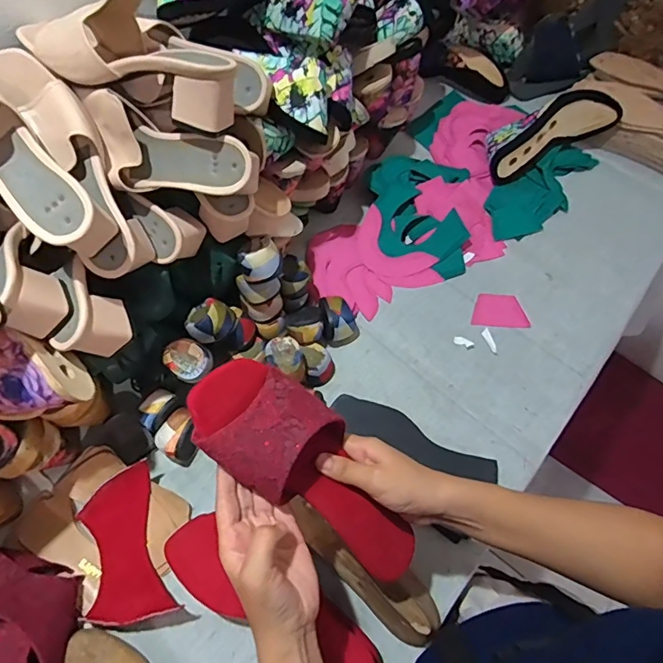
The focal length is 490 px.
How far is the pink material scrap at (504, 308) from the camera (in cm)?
71.8
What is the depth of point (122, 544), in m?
0.542
